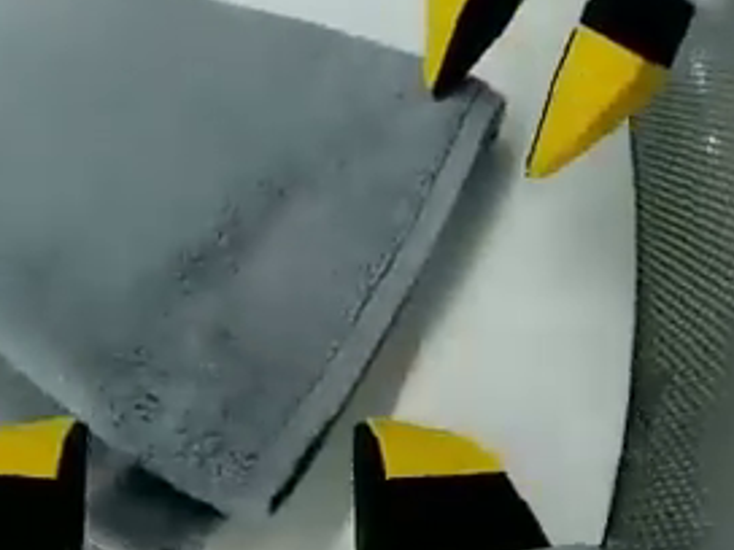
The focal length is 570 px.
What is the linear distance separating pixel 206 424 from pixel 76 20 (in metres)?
0.20

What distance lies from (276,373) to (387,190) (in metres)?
0.07

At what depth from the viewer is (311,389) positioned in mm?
136

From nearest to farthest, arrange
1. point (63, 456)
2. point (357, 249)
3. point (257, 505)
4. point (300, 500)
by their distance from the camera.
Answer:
point (63, 456)
point (257, 505)
point (300, 500)
point (357, 249)

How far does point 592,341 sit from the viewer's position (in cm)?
16.2

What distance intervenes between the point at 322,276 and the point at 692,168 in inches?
5.32

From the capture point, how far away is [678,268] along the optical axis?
0.17m

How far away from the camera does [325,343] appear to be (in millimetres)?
144

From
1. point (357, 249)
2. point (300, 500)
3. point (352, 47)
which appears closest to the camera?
point (300, 500)

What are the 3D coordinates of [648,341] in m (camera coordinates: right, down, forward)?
(0.087, 0.023, 0.161)

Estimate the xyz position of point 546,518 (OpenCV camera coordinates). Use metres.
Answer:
(0.050, 0.065, 0.137)

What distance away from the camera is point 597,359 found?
0.522 feet

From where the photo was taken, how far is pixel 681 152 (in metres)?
0.18

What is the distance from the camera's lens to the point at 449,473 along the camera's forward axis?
0.313ft

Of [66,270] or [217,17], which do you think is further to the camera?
[217,17]

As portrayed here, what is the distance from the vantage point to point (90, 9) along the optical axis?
22.3 centimetres

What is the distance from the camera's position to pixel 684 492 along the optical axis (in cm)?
13.1

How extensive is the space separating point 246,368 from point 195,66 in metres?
0.12

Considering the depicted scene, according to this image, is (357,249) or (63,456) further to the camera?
(357,249)

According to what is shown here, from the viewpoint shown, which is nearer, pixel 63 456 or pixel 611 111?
pixel 63 456

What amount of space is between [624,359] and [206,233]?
0.428 feet

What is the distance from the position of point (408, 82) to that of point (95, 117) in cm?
11.5

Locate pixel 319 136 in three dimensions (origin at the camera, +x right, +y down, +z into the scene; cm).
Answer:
(-1.5, -4.5, 18.1)
